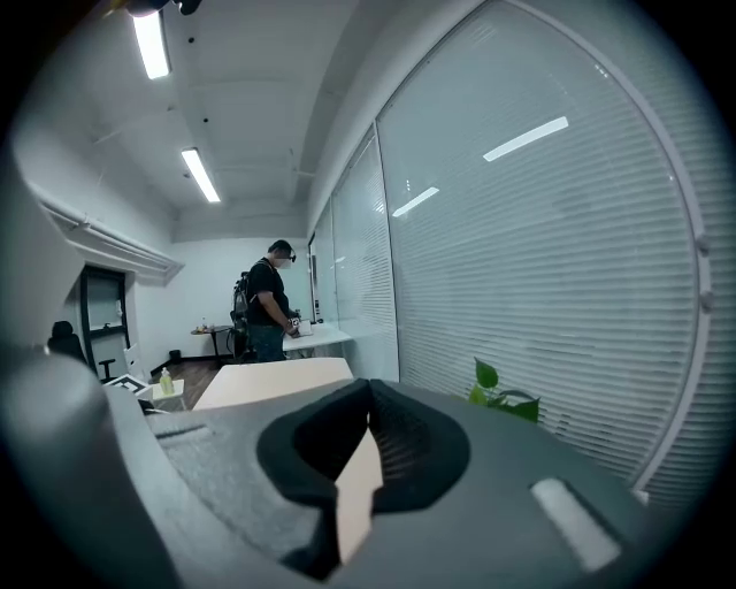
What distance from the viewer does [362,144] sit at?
1157mm

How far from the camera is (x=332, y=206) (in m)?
1.907

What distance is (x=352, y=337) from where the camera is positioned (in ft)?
5.128

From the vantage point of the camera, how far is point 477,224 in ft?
1.594

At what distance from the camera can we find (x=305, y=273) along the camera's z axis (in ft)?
12.461

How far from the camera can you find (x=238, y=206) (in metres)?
3.184

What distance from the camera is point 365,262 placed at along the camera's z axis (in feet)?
4.038

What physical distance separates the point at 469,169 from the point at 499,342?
574 millimetres

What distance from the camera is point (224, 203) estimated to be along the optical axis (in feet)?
9.952

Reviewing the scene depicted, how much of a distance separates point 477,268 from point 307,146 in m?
3.220

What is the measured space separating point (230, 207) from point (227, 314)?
2.425 meters

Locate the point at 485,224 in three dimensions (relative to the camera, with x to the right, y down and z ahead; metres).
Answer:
(0.360, -0.216, 0.461)

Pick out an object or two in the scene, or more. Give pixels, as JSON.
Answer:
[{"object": "mat", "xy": [276, 387]}]

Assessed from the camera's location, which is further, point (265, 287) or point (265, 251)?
point (265, 251)

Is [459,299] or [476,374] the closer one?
[476,374]

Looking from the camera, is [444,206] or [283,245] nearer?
[444,206]

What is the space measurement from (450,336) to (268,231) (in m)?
4.178

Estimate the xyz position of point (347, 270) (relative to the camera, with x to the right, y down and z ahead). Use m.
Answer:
(-0.201, -0.214, 1.559)
